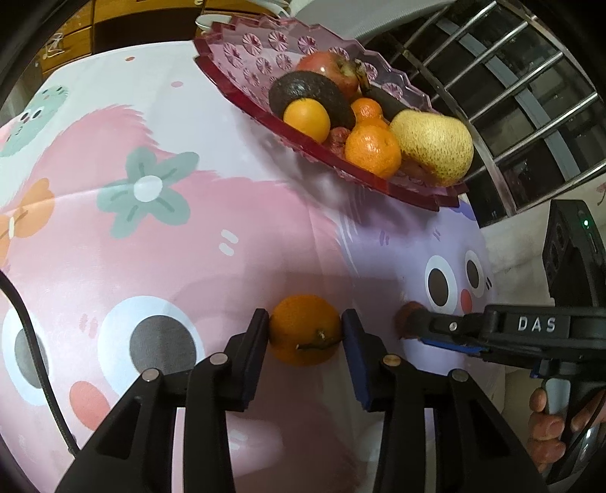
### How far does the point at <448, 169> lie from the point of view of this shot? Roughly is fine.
Roughly 5 inches

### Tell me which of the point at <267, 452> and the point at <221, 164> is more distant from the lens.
The point at <221, 164>

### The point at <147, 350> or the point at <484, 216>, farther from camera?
The point at <484, 216>

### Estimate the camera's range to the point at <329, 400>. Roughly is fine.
Roughly 5 inches

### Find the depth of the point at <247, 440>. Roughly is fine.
Roughly 4 inches

